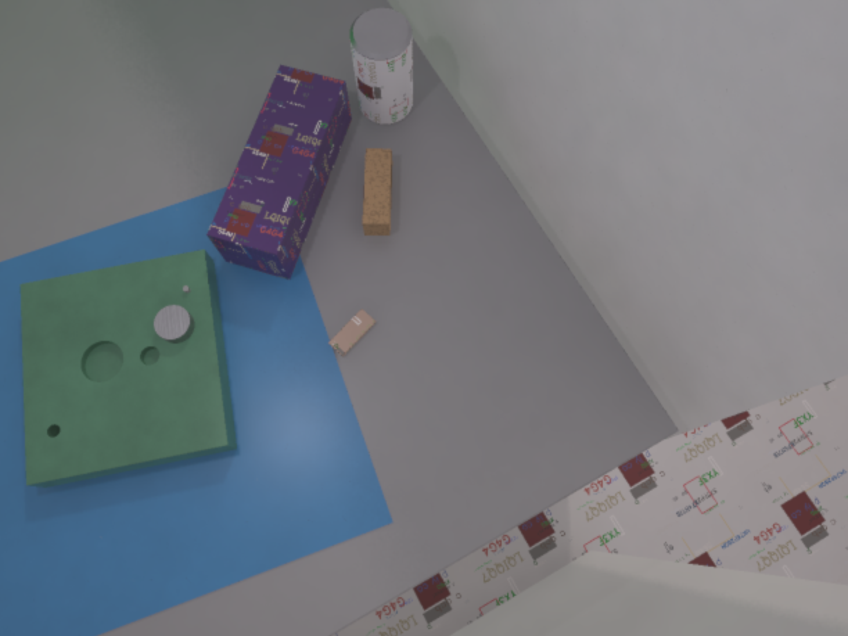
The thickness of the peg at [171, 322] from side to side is 37 millimetres.
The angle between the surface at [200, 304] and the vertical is 90 deg.
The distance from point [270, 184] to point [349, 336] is 180 millimetres.
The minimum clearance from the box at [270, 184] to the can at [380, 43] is 14 millimetres.
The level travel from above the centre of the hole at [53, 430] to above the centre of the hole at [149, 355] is 118 millimetres.
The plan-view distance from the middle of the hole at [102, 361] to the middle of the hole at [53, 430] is 82 millimetres.
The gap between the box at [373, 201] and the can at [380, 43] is 50 millimetres.
